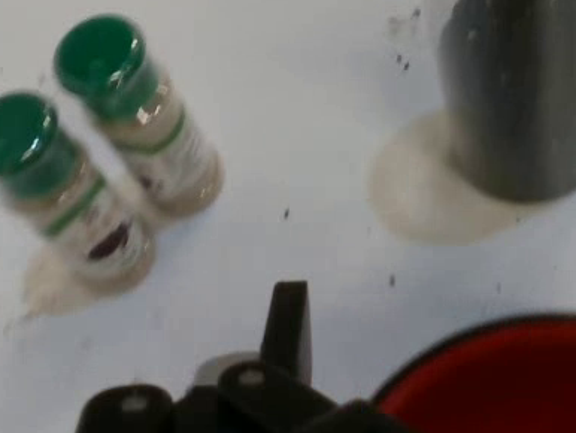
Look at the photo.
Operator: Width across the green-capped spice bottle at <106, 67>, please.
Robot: 34 millimetres
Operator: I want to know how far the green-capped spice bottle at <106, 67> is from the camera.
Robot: 347 millimetres
